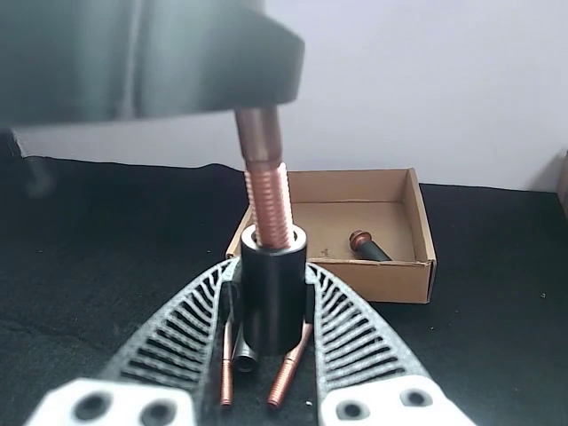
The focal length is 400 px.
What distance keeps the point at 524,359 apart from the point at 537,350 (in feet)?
0.04

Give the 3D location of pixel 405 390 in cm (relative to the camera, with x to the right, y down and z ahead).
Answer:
(2.4, 3.5, 7.8)

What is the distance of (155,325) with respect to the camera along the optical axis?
9.5 cm

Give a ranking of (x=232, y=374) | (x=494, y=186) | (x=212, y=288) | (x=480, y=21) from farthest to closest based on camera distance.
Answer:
1. (x=494, y=186)
2. (x=480, y=21)
3. (x=232, y=374)
4. (x=212, y=288)

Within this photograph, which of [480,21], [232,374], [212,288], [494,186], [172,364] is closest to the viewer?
[172,364]

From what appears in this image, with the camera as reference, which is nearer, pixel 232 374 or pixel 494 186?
pixel 232 374

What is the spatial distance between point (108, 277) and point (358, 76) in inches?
12.78

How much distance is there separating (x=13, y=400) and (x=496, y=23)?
48.8 centimetres

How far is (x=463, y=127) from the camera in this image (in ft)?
1.37

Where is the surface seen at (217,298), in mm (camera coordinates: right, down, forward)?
(-17, 25, 109)

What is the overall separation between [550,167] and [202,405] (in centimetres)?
44.3

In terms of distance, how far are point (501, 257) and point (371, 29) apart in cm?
24.6

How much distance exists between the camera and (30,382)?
11.44 inches

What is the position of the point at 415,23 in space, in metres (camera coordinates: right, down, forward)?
(0.128, -0.175, 0.385)

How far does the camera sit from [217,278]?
118mm

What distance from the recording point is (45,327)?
339 millimetres

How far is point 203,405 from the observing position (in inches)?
3.13

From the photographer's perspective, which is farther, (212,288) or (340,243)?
(340,243)

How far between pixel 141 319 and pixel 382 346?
0.29m

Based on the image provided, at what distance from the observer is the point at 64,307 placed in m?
0.36

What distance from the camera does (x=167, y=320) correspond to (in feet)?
0.32

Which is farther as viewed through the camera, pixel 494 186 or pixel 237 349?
pixel 494 186

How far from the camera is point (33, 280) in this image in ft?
1.30
